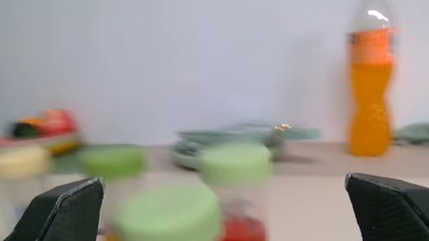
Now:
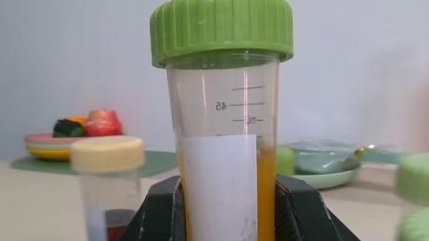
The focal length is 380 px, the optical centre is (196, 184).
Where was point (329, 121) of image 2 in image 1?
[260, 103]
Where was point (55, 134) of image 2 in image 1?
[10, 138]
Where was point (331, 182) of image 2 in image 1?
hidden
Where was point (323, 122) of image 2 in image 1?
[255, 104]
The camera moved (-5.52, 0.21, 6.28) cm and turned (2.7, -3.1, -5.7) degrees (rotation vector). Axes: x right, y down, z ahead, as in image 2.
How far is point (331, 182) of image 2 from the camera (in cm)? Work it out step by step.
In image 1: hidden, so can't triangulate
Depth by eye ≈ 49.8 cm
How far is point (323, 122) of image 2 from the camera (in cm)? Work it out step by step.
In image 1: (255, 104)
Lens distortion: small
Without the rotation = (255, 104) rotated by (-2.7, 3.1, 5.7) degrees = (282, 129)
Disparity in x = 282 − 323 = -41 px
Pixels from centre = 282 − 196 = 86 px
Depth = (focal length × move right − pixels from centre × move ahead) ÷ disparity = (380 × (-5.52) − 86 × 6.28) ÷ (-41) = (-2097.6 − 540.08) ÷ (-41) = -2637.68 ÷ (-41) = 64.3 cm
